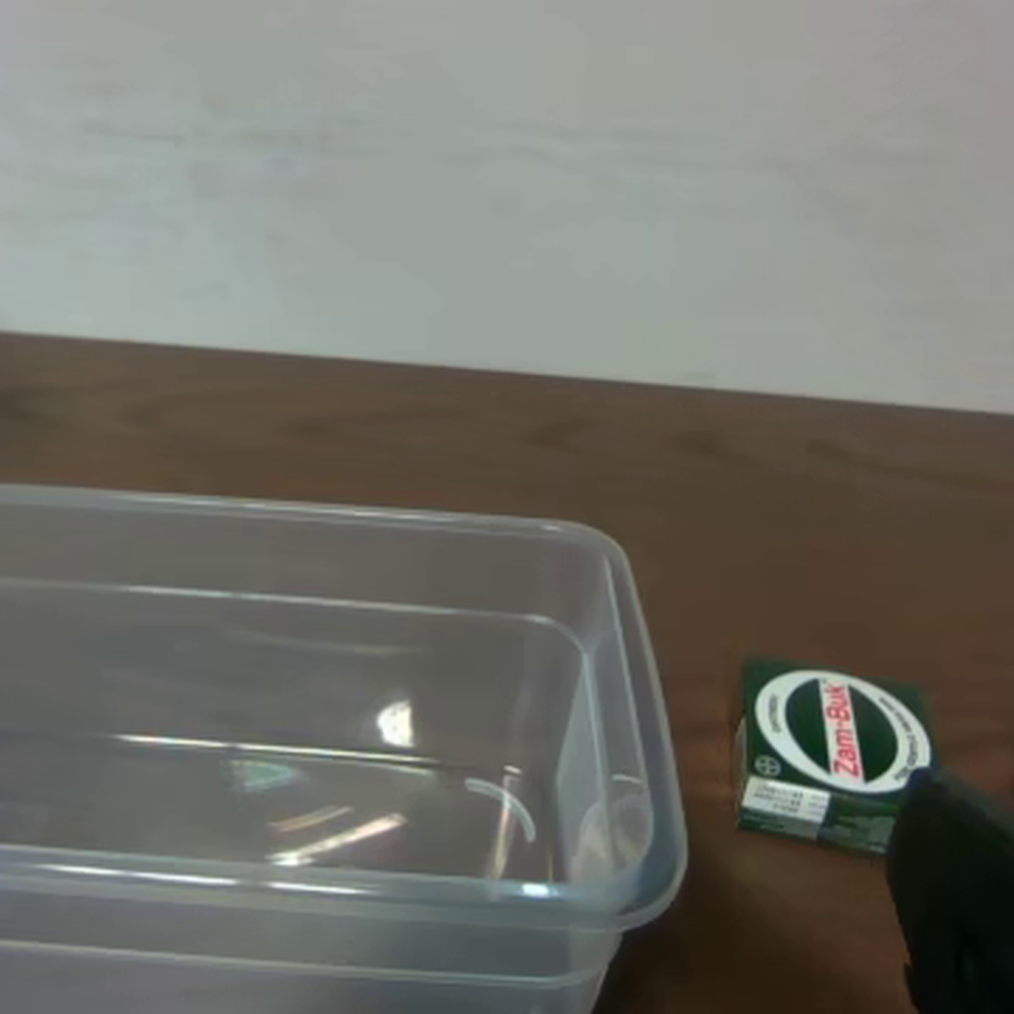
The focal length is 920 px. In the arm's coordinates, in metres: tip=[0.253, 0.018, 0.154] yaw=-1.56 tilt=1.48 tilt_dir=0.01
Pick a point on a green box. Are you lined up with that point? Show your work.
Green box: pixel (837, 759)
Where the gripper would land if lowered vertically: below the image
Offset right in the image ≈ 0.127 m
Offset up in the image ≈ 0.150 m
Image right, in the arm's axes = (cos(yaw), sin(yaw)) = (cos(-1.56), sin(-1.56)) = (0.011, -1.000)
Image up, in the arm's axes = (-sin(yaw), cos(yaw)) = (1.000, 0.011)
Move = offset right * image right + offset up * image up = 0.127 * (0.011, -1.000) + 0.150 * (1.000, 0.011) = (0.151, -0.125) m
Goal = tip + move = (0.253, 0.018) + (0.151, -0.125) = (0.404, -0.107) m
Length of the move = sqrt(0.151^2 + (-0.125)^2) = 0.196 m
Lined up (within 0.02 m)? 0.196 >= 0.02, so no
